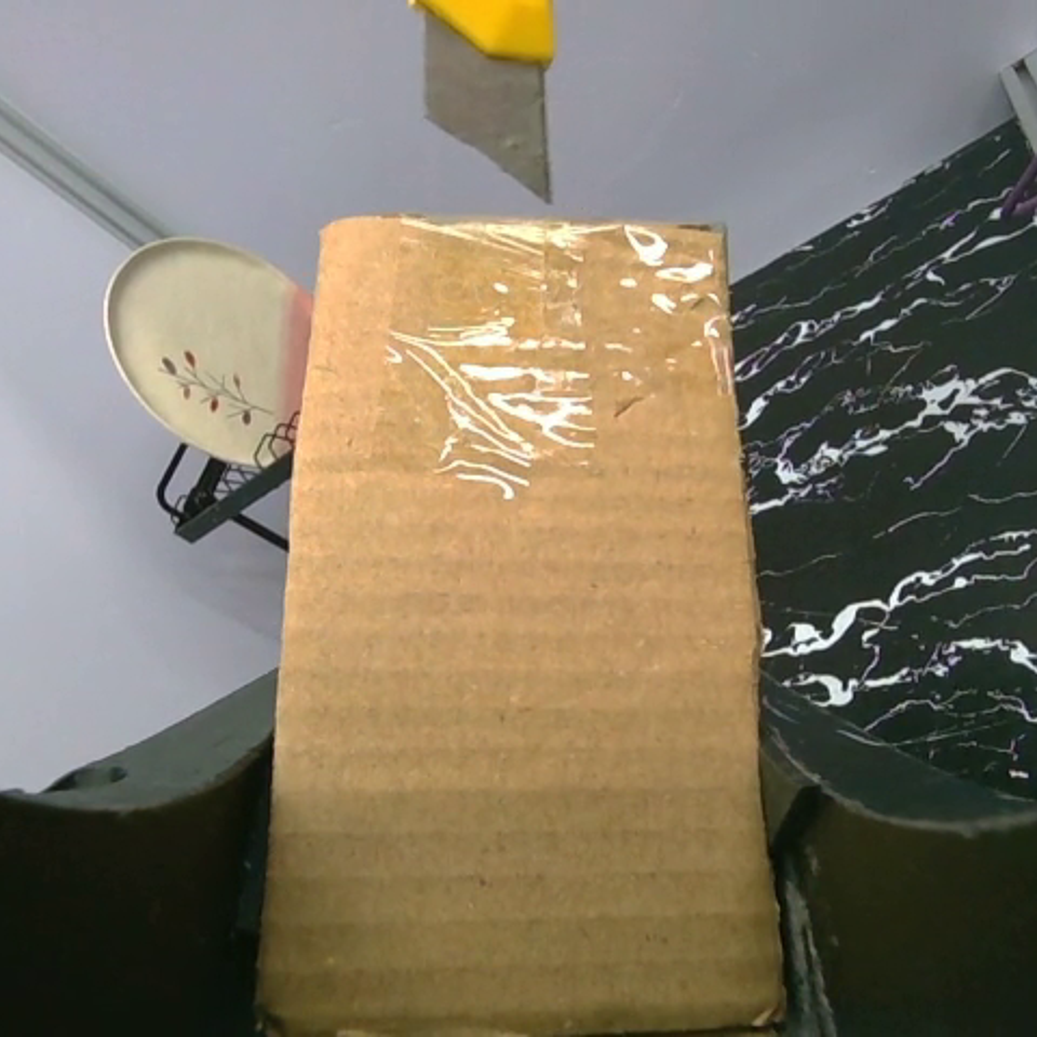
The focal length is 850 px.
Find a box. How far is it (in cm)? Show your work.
Pixel: (517, 830)
Edge pixels: (286, 625), (757, 625)
Apparent span = 757 - 286 = 471 px
Actual span: about 4.9 cm
Distance from the camera = focal length * actual span / apparent span = 850 * 4.9 / 471 = 8.8 cm
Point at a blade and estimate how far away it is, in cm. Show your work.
Pixel: (485, 102)
Edge pixels: (463, 141), (518, 63)
Apparent span = sqrt((518 - 463)^2 + (141 - 63)^2) = 95 px
Actual span: about 1.3 cm
Distance from the camera = focal length * actual span / apparent span = 850 * 1.3 / 95 = 11.6 cm
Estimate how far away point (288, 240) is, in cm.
87.6
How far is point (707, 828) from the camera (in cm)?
8.3
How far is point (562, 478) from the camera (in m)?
0.09
